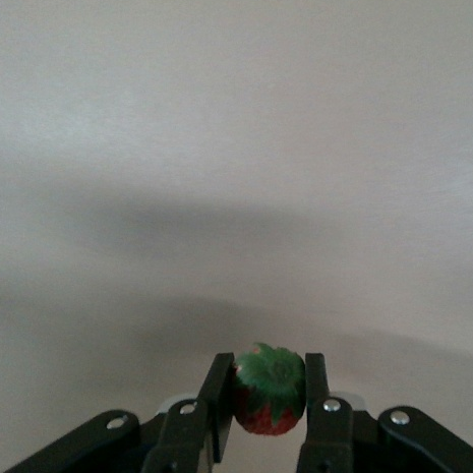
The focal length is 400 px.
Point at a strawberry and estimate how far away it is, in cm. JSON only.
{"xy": [269, 375], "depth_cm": 14.2}
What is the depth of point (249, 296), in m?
0.242
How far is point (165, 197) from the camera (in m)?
0.247
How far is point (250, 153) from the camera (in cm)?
23.6
